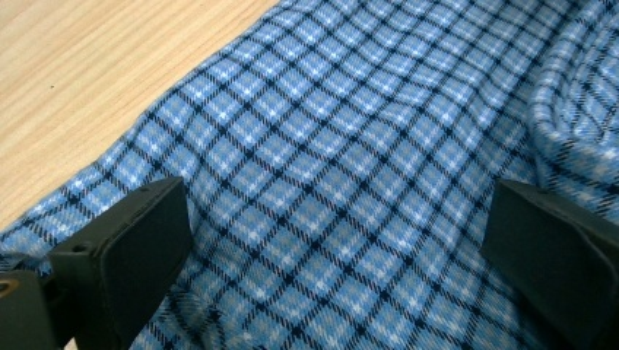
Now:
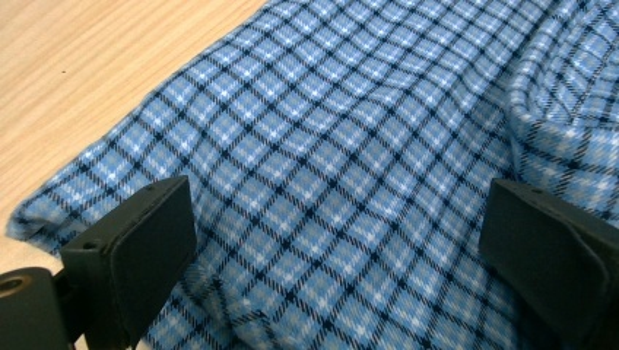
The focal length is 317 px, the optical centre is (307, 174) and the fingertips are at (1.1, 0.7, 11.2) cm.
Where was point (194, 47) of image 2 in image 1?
[191, 58]
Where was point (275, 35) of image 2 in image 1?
[276, 47]
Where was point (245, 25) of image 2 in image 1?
[245, 36]
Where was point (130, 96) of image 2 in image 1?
[122, 113]
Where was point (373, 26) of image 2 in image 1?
[380, 36]
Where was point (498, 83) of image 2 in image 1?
[518, 95]
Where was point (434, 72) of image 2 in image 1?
[448, 85]
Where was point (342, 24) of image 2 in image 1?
[348, 33]
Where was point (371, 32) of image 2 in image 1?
[378, 43]
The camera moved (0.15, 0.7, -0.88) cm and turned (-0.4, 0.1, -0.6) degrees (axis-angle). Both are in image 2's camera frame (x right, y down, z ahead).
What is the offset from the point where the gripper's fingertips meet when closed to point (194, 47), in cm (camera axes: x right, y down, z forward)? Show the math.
In image 1: (191, 58)
Lens distortion: small
Corrected for the turn = (191, 58) rotated by (0.4, -0.1, 0.6) degrees = (191, 54)
Disparity in y = 54 − 47 = 7 px, too small to triangulate
Estimated depth ≈ 14.6 cm
Right of the camera = (x − centre x) × depth ÷ focal length = (194 − 307) × 14.6 ÷ 317 = -5.2 cm
Down from the camera = (y − centre y) × depth ÷ focal length = (47 − 174) × 14.6 ÷ 317 = -5.8 cm
Offset = (right, down, depth) − fingertips = (-5.2, -5.8, 14.6) − (1.1, 0.7, 11.2) = (-6.3, -6.5, 3.4) cm
Between the fingers? no
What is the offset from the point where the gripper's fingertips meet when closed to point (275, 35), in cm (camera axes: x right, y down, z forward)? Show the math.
In image 1: (276, 47)
Lens distortion: small
Corrected for the turn = (276, 47) rotated by (0.4, -0.1, 0.6) degrees = (277, 44)
Disparity in y = 44 − 35 = 9 px, too small to triangulate
Estimated depth ≈ 11.9 cm
Right of the camera = (x − centre x) × depth ÷ focal length = (275 − 307) × 11.9 ÷ 317 = -1.2 cm
Down from the camera = (y − centre y) × depth ÷ focal length = (35 − 174) × 11.9 ÷ 317 = -5.2 cm
Offset = (right, down, depth) − fingertips = (-1.2, -5.2, 11.9) − (1.1, 0.7, 11.2) = (-2.3, -5.9, 0.7) cm
Between the fingers? no
